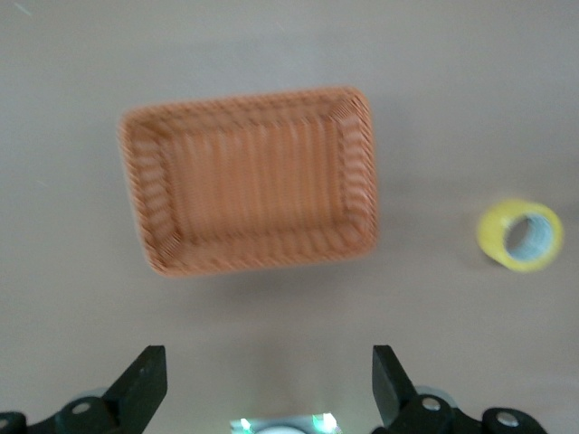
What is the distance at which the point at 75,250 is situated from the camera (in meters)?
0.564

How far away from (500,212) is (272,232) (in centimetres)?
37.3

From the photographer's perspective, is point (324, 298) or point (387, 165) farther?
point (324, 298)

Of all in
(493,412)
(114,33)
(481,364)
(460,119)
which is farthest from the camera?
(481,364)

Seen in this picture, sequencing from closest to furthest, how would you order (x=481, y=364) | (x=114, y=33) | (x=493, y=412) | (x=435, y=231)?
(x=493, y=412) → (x=114, y=33) → (x=435, y=231) → (x=481, y=364)

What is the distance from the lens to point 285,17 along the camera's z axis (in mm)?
498

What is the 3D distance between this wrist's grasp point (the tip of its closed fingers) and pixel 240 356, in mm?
492

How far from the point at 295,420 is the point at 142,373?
0.599 metres

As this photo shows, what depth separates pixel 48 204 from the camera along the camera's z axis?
0.546 m

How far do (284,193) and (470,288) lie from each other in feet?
1.216

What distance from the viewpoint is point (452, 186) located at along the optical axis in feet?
1.874

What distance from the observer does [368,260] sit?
0.592 meters

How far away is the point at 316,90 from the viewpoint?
1.512 feet

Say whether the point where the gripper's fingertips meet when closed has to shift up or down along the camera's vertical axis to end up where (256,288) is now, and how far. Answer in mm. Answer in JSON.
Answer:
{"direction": "down", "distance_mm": 52}

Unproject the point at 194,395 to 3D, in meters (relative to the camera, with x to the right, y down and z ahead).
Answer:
(-0.176, 0.317, 0.631)

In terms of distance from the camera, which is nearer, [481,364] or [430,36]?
[430,36]

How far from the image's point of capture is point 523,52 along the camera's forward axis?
0.524 metres

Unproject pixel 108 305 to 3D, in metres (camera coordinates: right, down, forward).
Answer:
(-0.310, 0.142, 0.587)

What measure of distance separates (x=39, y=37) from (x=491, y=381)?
3.083ft

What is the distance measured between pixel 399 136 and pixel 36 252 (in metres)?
0.610

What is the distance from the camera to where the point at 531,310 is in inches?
24.90

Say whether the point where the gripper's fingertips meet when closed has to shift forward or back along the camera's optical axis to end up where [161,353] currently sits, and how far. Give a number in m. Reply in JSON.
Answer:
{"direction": "back", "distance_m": 0.019}

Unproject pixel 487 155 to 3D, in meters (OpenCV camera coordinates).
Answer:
(0.314, -0.106, 0.561)

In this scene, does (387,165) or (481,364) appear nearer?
(387,165)

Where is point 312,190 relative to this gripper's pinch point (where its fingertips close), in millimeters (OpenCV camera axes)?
(42, -111, 393)

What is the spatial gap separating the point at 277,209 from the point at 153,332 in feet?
0.993

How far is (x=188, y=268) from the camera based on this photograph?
512 mm
